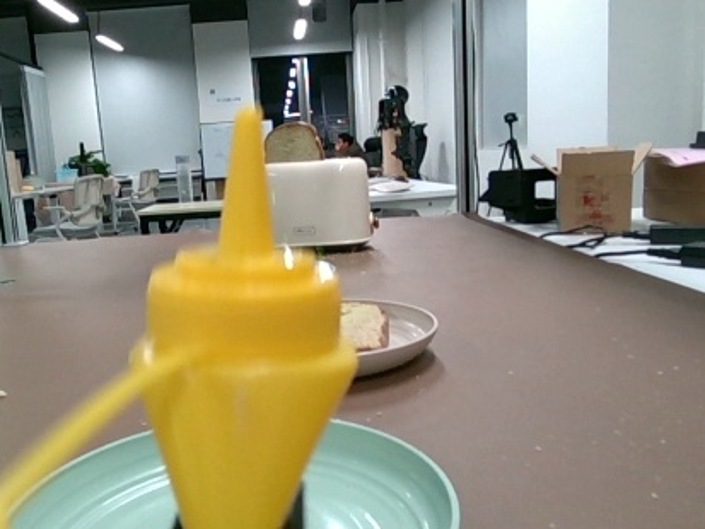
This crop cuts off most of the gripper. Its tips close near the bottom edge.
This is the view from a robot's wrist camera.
<question>would 0.37 m of forward travel leave the gripper short of the mint-green plate at x=378, y=499
Return a boolean.</question>
<answer>false</answer>
<question>Lateral shift needed to align the end effector with the mint-green plate at x=378, y=499? (Unit: m) Number only. Count right as positive.</question>
<answer>0.054</answer>
<question>the yellow squeeze bottle at x=248, y=308 less than 0.097 m from the end effector fingertips
Return a boolean.</question>
<answer>true</answer>
